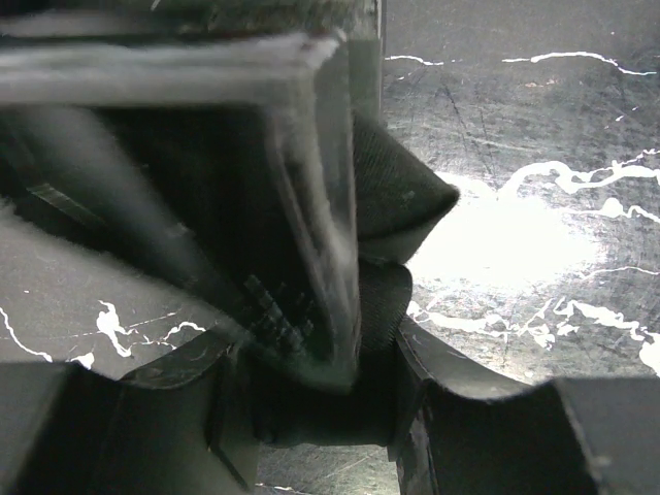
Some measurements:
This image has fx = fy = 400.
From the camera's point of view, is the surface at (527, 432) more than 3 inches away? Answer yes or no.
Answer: No
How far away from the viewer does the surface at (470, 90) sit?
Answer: 5.9 inches
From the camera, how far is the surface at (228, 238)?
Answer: 3.0 inches
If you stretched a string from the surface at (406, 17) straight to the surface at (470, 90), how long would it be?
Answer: 1.4 inches
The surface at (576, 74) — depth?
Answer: 5.8 inches
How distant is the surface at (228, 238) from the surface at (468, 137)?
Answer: 4.3 inches
